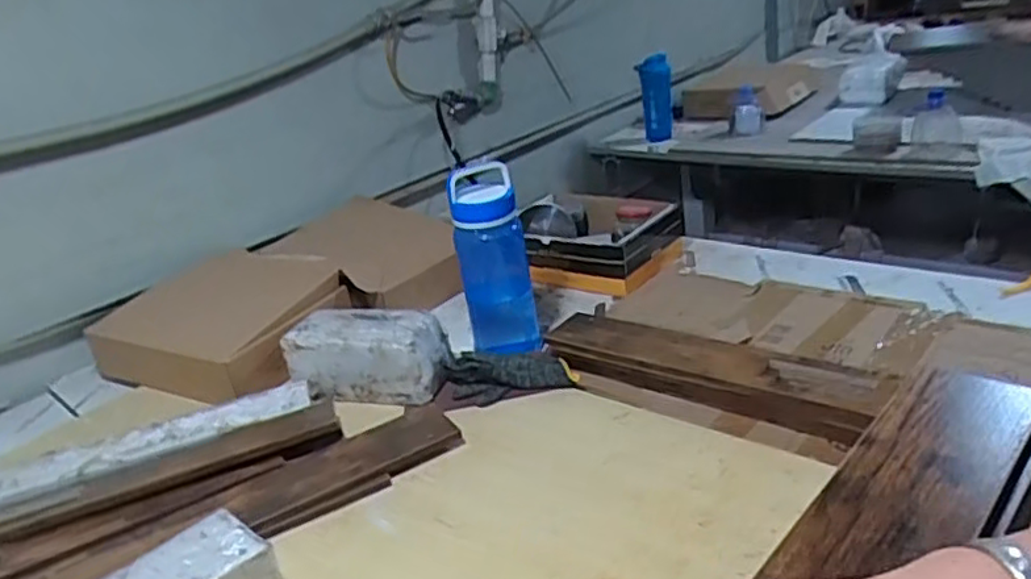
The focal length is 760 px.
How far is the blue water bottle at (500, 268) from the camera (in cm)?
110.8
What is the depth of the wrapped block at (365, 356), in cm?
107.1
